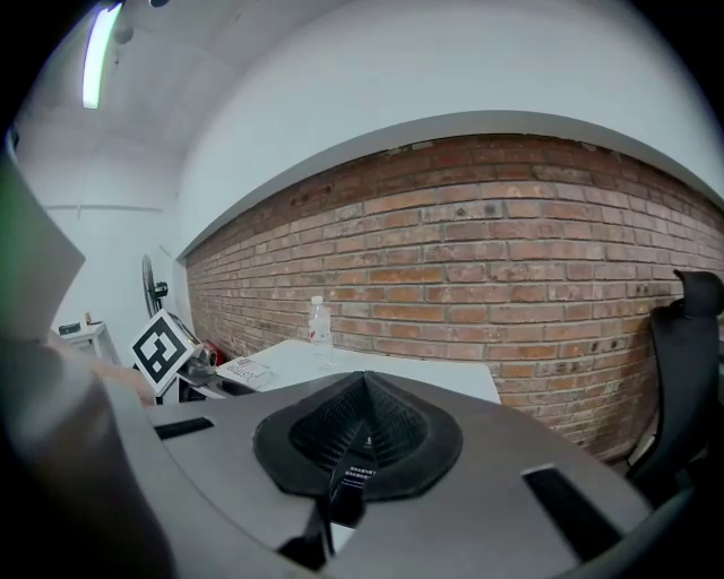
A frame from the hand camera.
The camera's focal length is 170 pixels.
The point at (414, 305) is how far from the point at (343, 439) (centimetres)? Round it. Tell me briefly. The Euclidean distance from the point at (343, 439) to the point at (414, 305) measures 47 cm.
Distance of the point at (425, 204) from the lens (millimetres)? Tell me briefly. From where the picture was taken, the point at (425, 204) is about 471 mm away.
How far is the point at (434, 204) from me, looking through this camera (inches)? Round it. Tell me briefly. The distance from the camera to the point at (434, 204) is 18 in.
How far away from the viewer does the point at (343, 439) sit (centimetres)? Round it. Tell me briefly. From where the picture was taken, the point at (343, 439) is about 8 cm away.
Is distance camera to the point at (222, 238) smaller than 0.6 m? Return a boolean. false
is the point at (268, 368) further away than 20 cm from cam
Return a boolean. true
